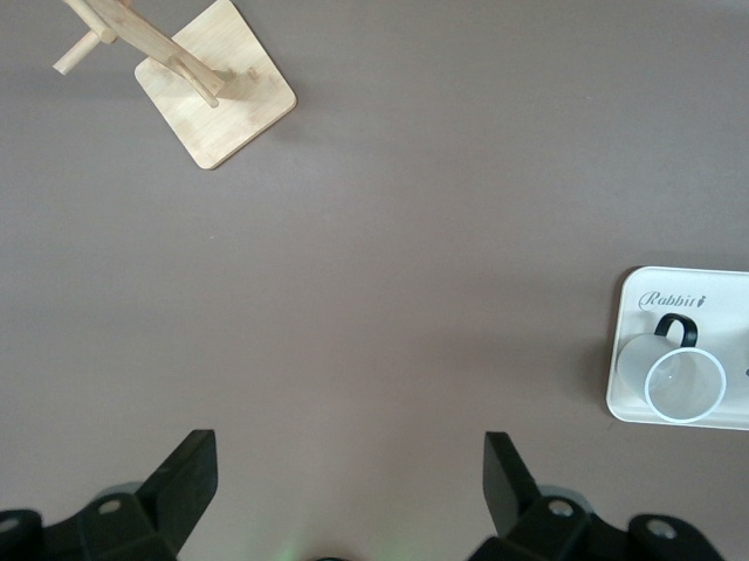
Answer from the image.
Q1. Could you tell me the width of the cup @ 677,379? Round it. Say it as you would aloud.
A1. four inches

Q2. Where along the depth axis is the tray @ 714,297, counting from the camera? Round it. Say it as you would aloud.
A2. twenty-four inches

